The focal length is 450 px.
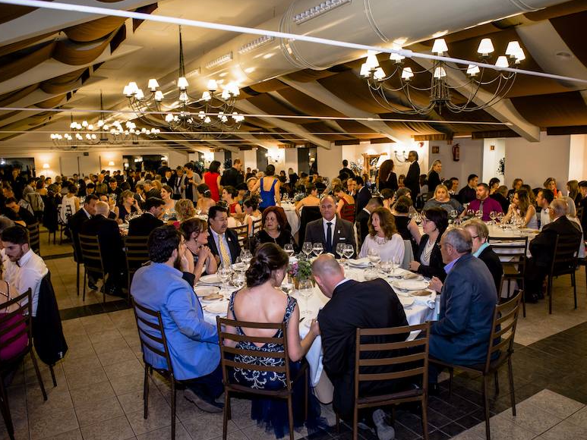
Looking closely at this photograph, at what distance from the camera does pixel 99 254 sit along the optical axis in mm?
5818

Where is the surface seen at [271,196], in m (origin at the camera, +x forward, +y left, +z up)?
(9.14, 0.45, 0.47)

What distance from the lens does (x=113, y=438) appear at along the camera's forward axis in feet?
10.1

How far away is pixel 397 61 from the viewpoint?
14.5ft

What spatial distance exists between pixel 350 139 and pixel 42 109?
43.5ft

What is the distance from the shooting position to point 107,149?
2580 cm

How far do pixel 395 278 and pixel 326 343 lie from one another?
1.37 metres

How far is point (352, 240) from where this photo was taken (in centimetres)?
524

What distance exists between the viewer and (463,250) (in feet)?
10.2

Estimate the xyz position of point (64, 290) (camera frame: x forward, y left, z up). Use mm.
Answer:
(6563, 3349, -1038)

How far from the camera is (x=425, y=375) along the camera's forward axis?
8.89 ft

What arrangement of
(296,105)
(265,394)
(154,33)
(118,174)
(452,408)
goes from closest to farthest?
(265,394), (452,408), (154,33), (296,105), (118,174)

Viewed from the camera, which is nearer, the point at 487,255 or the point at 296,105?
the point at 487,255

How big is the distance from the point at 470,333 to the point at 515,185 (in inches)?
313

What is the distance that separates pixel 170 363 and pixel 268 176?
651 cm

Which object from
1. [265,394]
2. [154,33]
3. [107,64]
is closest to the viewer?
[265,394]

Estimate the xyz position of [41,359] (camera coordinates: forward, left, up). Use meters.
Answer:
(4.03, 2.26, -1.26)

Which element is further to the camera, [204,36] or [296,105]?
[296,105]

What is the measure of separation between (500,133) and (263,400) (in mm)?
10350

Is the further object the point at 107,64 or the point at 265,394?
the point at 107,64

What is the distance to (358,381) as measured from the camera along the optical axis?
8.49 ft

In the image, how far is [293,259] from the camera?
4299mm

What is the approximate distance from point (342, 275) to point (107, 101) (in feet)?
49.7
